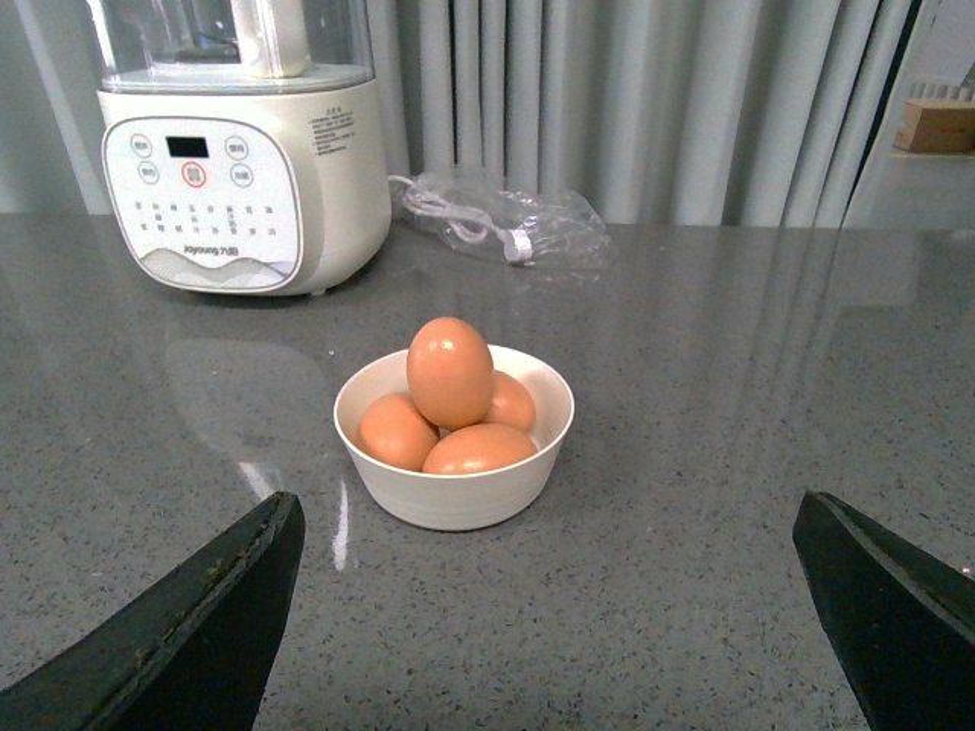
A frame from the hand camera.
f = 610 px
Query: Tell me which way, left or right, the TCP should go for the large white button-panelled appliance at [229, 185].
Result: Confirmed: left.
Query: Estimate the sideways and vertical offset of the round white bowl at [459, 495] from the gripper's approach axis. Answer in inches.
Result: You'd move 0.8 in left and 4.3 in down.
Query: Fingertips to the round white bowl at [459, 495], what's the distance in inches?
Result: Looks like 6.6 in.
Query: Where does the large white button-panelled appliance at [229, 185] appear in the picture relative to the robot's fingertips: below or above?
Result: The large white button-panelled appliance at [229, 185] appears above the robot's fingertips in the picture.
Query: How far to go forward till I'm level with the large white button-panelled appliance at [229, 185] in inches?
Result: Still 14.6 in.
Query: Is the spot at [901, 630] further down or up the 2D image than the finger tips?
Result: In the 2D image, the spot at [901, 630] appears further down.
